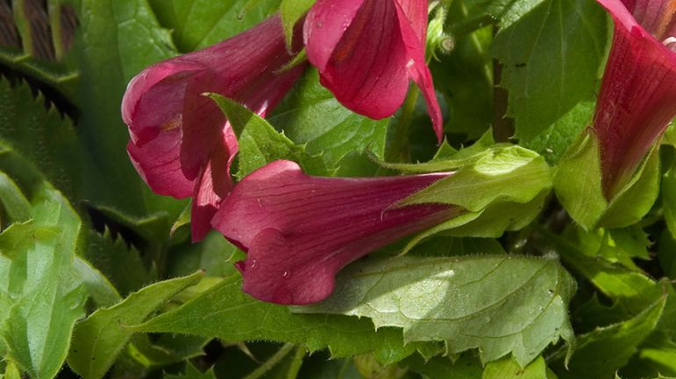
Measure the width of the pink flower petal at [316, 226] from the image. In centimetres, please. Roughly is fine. about 3 centimeters
